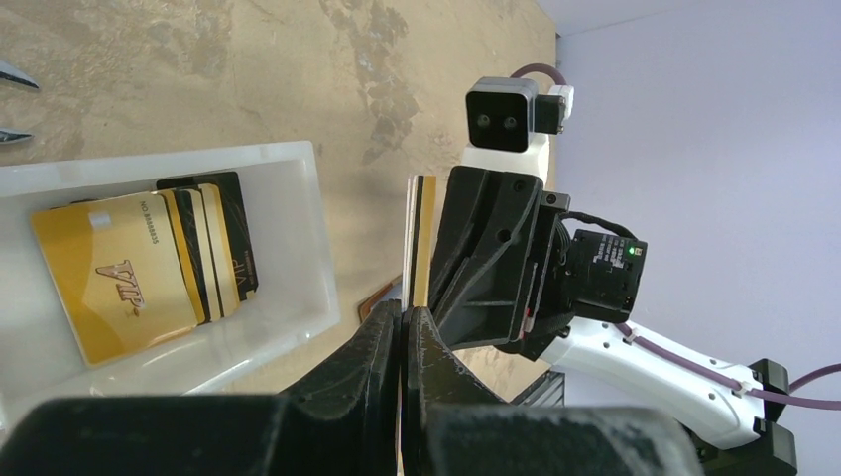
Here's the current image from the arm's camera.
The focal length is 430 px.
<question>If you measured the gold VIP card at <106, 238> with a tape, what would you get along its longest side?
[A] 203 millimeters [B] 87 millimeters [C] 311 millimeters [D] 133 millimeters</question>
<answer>B</answer>
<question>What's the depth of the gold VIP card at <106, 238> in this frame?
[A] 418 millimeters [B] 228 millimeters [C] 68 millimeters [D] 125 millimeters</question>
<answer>B</answer>
